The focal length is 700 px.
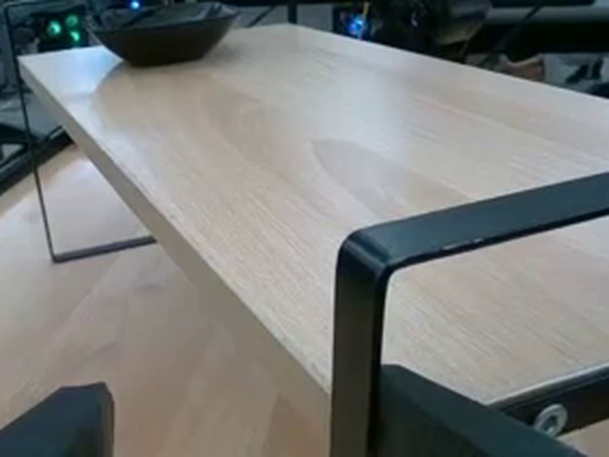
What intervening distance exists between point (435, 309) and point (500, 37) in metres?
1.012

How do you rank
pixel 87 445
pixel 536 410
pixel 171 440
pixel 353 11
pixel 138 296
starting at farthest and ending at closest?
pixel 353 11 > pixel 138 296 > pixel 171 440 > pixel 536 410 > pixel 87 445

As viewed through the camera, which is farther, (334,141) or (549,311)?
(334,141)

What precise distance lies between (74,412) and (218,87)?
0.283 meters

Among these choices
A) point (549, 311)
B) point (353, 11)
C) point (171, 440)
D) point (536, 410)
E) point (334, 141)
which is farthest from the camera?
point (353, 11)

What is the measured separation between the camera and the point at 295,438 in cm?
33.5

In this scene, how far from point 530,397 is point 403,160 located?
0.127m

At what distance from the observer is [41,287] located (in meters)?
0.464

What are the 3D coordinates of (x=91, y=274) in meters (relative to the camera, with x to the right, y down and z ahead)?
(-0.153, 0.033, 0.481)

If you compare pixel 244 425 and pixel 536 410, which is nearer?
pixel 536 410

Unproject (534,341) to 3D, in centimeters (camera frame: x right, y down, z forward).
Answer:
(4.8, 2.4, 15.9)

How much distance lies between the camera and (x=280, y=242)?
0.198 metres

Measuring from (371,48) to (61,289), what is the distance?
0.253 metres

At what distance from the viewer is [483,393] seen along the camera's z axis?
5.58 inches

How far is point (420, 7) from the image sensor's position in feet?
2.273

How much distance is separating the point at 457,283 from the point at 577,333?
0.029 meters

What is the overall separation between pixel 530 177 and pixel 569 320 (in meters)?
0.082

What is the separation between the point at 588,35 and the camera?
1.127 meters

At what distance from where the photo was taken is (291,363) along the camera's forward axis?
6.02 inches

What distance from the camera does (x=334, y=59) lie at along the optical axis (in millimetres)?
397

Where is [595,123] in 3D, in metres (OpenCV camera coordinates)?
(0.106, -0.038, 0.287)

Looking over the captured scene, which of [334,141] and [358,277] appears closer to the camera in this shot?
[358,277]

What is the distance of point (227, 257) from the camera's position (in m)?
0.191
